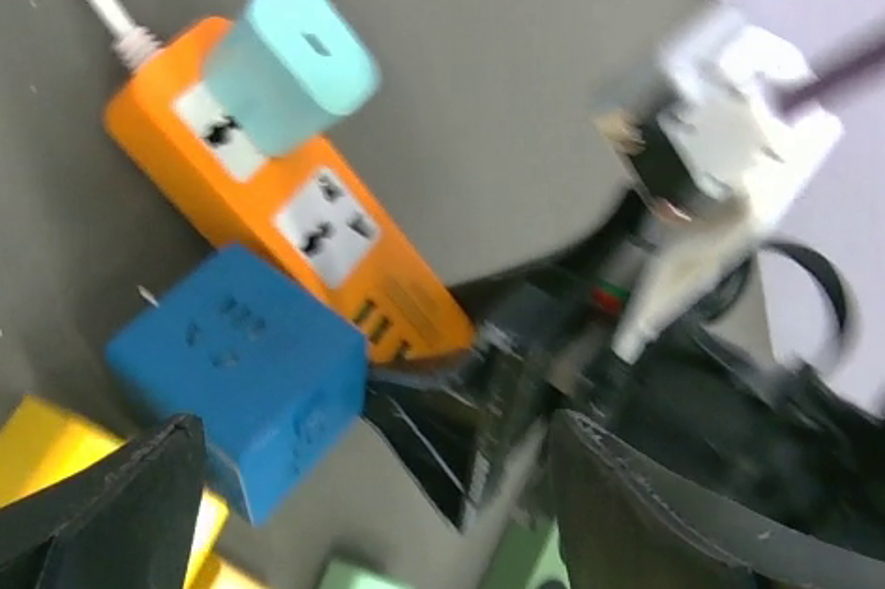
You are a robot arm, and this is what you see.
Out of the light blue plug at 291,70 and the orange socket strip at 299,207, closest to the camera is the light blue plug.
In reality, the light blue plug at 291,70 is 5 centimeters wide.
